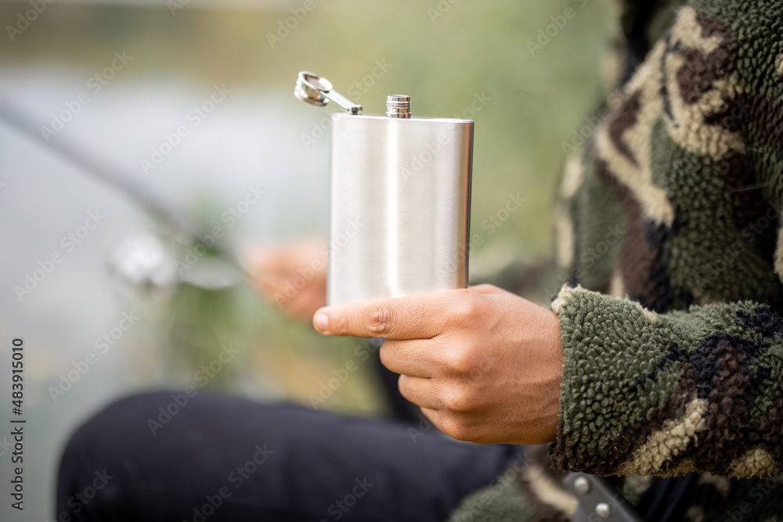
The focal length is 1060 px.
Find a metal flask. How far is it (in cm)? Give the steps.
Location: (394, 198)
Opposite edges: (387, 98), (409, 293)
Apparent size = √((409 - 387)² + (293 - 98)²) = 196 px
True size ≈ 12.8 cm
Distance = focal length · true size / apparent size = 1060 · 12.8 / 196 = 69.2 cm
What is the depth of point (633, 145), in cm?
82.9
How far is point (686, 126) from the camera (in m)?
0.76
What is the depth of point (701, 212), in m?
0.77
